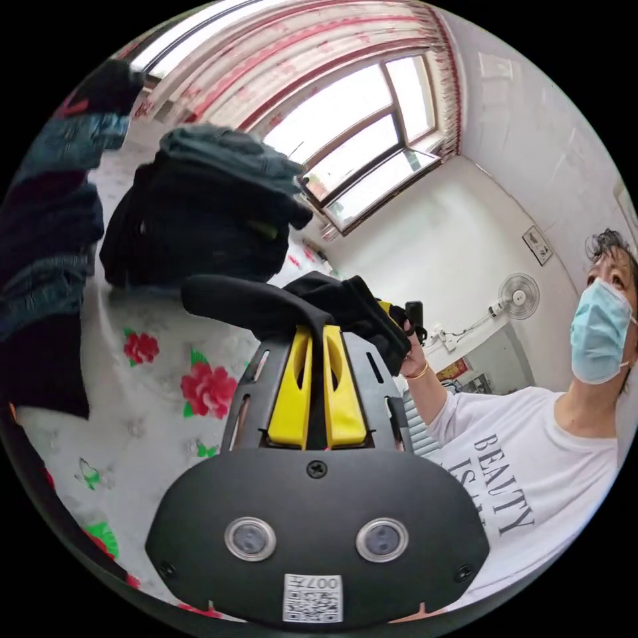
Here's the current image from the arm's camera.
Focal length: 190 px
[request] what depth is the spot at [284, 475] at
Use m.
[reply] 0.043 metres.
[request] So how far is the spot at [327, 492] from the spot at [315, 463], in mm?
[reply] 10 millimetres.
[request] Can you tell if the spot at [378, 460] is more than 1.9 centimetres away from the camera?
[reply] Yes.
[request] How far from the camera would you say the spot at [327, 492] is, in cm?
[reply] 4.0 centimetres.
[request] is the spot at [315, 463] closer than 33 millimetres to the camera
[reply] No.
